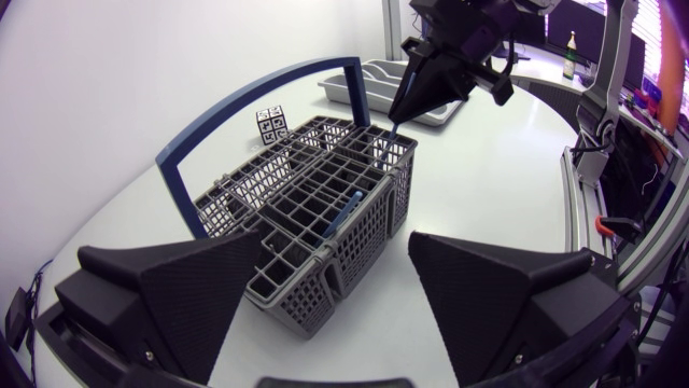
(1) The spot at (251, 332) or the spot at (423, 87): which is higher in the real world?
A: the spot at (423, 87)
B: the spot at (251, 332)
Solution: A
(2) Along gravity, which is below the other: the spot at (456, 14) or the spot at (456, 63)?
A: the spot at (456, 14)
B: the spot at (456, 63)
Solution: B
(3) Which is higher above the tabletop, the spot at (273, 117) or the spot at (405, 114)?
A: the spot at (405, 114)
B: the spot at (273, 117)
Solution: A
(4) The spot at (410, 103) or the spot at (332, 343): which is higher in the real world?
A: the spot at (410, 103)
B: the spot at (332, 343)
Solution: A
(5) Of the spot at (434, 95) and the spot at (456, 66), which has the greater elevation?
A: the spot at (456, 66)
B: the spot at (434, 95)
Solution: A
